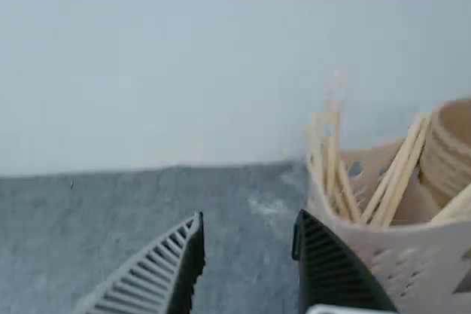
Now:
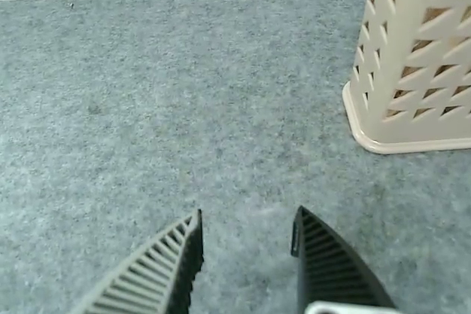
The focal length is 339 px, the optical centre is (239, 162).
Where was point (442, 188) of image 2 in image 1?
out of view
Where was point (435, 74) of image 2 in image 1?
hidden
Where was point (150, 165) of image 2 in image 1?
out of view
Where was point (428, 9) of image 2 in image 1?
hidden
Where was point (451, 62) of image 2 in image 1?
hidden
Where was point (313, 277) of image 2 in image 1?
on the gripper
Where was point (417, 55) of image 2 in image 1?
hidden
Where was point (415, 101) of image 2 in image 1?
out of view
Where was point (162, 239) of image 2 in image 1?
on the gripper
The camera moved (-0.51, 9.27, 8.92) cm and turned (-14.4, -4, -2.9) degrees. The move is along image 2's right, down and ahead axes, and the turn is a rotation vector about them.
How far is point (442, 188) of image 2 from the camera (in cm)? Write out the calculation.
Same point in image 1: out of view, so can't triangulate
Depth by eye ≈ 19.7 cm
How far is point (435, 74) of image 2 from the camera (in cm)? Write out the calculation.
Same point in image 1: hidden, so can't triangulate
Depth by eye ≈ 18.3 cm
